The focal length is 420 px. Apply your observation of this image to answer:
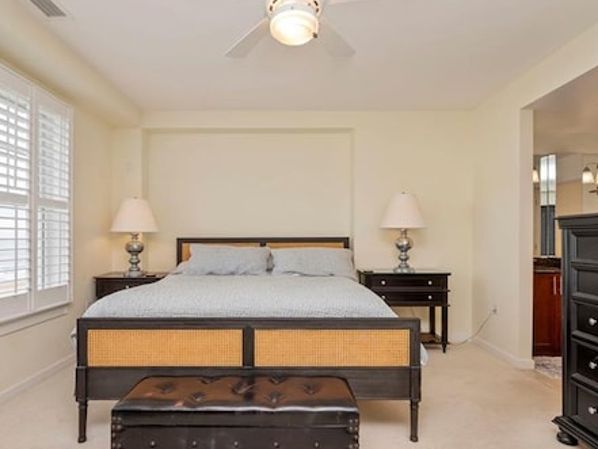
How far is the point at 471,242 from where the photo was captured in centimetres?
484

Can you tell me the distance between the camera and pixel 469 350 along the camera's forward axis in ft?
14.3

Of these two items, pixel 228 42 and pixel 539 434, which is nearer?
pixel 539 434

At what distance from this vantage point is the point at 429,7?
2.63 m

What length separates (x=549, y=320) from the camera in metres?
4.15

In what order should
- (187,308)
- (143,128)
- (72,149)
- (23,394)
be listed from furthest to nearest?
(143,128) > (72,149) > (23,394) > (187,308)

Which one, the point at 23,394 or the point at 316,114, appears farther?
the point at 316,114

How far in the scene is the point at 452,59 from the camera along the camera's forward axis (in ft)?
11.3

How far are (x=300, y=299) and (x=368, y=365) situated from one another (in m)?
0.54

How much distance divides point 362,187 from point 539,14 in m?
2.36

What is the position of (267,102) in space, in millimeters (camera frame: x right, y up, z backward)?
(-329, 1269, -4456)

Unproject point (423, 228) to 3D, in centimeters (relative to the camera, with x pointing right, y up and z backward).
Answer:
(140, -5, -484)

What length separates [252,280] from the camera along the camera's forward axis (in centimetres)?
334

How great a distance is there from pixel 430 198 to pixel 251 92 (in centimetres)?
229

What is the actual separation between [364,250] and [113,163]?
118 inches

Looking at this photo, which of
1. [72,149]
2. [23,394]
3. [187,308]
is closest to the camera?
[187,308]

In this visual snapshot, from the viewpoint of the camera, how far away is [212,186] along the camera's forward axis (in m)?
4.94

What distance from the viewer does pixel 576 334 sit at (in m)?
2.31

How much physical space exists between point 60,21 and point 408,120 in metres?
3.49

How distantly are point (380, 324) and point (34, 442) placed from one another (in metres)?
2.04

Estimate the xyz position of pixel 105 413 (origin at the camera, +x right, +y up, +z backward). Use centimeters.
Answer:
(-126, -122, -267)

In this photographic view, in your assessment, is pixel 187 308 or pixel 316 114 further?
pixel 316 114

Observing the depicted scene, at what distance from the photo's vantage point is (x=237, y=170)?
16.3 ft
